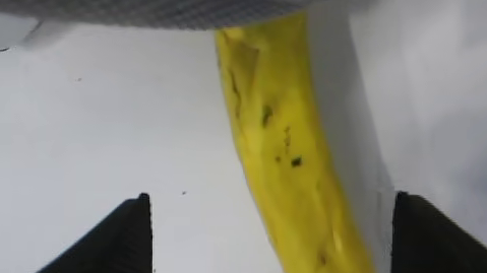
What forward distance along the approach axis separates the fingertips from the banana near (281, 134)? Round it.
approx. 5 centimeters
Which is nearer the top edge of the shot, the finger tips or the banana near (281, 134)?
the banana near (281, 134)
